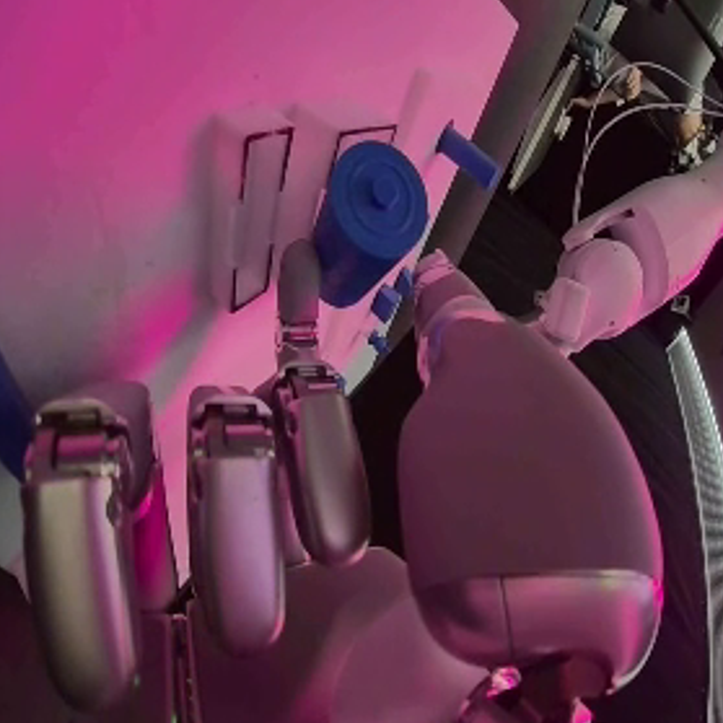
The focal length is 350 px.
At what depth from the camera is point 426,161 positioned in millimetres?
208

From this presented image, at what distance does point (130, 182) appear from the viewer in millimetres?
71

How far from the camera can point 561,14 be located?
31.4 cm

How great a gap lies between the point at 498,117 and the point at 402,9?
10.91 inches

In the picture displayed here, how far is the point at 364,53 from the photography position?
112mm

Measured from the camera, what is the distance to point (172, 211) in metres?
0.09

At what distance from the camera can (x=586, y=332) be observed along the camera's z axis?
308 mm

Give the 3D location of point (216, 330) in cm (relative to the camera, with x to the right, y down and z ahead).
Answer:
(-6.0, -1.0, 13.7)

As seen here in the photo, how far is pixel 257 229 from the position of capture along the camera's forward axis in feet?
0.35

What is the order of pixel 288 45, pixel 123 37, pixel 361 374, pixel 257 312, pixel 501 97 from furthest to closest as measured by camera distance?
pixel 361 374 > pixel 501 97 > pixel 257 312 > pixel 288 45 > pixel 123 37

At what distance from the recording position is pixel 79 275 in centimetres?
7.1

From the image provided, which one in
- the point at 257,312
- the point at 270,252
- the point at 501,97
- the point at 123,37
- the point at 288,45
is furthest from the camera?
the point at 501,97

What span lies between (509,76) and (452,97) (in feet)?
0.51

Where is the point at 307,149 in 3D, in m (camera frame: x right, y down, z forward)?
(-0.017, -0.053, 0.099)

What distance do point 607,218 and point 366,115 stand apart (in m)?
0.33

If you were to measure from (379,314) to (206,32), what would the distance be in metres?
0.23

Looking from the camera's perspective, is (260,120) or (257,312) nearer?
(260,120)

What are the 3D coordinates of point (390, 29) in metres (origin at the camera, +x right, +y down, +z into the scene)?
(0.011, -0.106, 0.114)

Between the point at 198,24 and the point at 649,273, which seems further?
the point at 649,273

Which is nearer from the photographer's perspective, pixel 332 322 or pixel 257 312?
pixel 257 312

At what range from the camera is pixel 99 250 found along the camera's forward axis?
7.3 centimetres

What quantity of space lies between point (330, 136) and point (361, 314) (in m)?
0.19

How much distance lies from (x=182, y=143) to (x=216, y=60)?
1.9 centimetres
